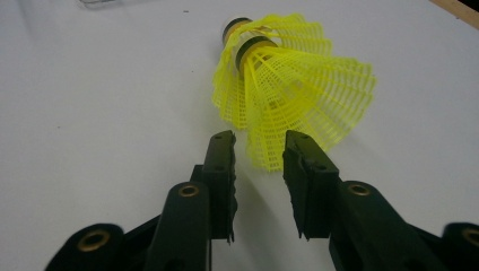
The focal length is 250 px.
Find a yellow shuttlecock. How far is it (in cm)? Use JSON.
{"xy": [270, 82], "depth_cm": 11.6}
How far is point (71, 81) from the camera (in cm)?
14.9
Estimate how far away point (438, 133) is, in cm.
16.0
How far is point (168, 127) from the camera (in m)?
0.14
